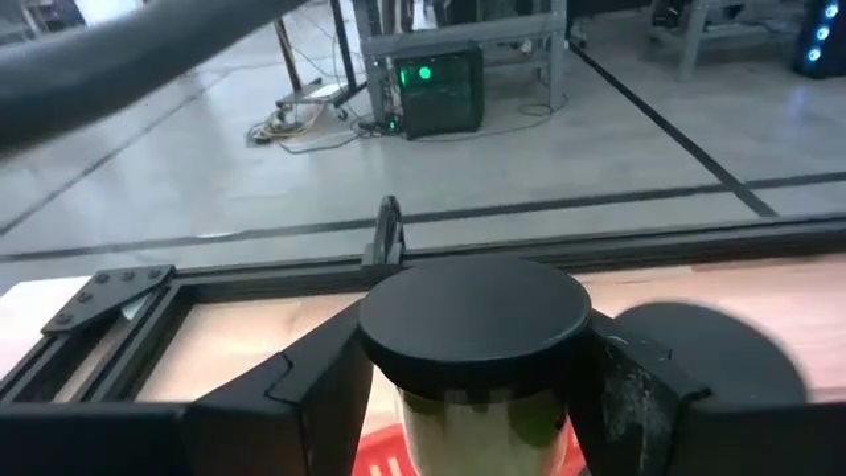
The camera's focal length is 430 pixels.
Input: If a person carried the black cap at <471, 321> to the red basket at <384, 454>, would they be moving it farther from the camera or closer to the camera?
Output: farther
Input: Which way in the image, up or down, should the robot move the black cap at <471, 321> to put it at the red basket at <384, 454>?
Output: down
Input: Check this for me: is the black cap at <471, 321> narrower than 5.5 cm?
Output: yes
